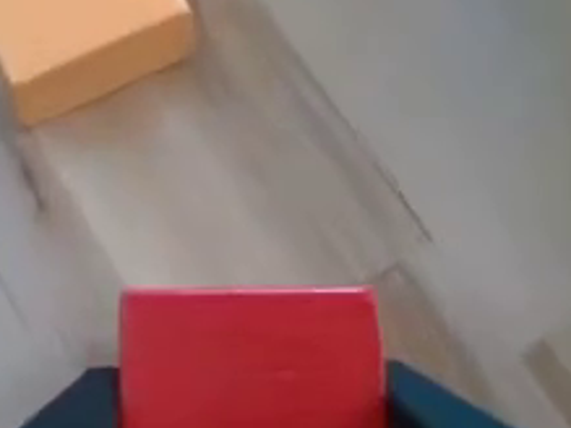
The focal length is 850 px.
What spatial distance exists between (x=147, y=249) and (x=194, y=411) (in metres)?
0.04

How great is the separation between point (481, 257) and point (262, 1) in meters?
0.06

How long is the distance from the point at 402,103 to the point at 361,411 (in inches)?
2.56

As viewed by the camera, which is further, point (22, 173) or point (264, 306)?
point (22, 173)

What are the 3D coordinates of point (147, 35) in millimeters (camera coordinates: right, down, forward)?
(-21, -27, 128)

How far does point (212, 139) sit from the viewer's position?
14.0 cm

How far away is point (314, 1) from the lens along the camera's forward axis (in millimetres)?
151

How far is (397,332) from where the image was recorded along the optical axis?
13.4 centimetres

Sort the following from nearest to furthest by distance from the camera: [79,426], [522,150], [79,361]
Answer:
[79,426] → [79,361] → [522,150]

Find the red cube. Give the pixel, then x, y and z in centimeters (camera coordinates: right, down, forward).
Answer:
(251, 418), at (-0.4, 2.3, 9.5)

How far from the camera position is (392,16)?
0.497ft

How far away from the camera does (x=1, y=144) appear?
0.14m

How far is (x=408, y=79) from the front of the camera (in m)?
0.15

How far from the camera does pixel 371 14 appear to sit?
15.1 cm

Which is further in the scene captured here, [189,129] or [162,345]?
[189,129]

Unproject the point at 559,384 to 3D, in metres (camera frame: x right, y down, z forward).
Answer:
(0.041, 0.026, 0.135)

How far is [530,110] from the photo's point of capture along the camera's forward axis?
14.9cm

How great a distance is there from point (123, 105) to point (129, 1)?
0.02 m
